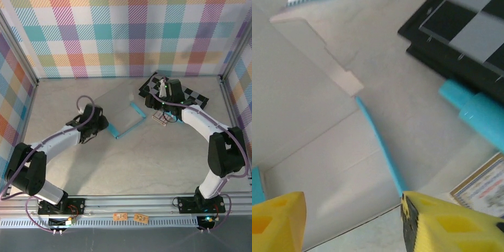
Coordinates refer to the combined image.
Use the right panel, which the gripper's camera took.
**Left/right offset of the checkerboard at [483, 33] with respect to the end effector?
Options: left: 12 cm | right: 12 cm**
right: 12 cm

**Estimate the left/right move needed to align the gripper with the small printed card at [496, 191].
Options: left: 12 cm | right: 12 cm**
right: 12 cm

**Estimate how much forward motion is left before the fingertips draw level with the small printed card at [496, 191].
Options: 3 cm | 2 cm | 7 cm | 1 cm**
7 cm

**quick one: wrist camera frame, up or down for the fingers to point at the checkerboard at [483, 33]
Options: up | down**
up

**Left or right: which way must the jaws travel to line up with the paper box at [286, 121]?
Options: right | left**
left

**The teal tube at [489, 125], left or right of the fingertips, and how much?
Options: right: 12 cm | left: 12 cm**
right: 12 cm

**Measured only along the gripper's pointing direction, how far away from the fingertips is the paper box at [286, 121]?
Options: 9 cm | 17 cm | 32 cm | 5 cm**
17 cm

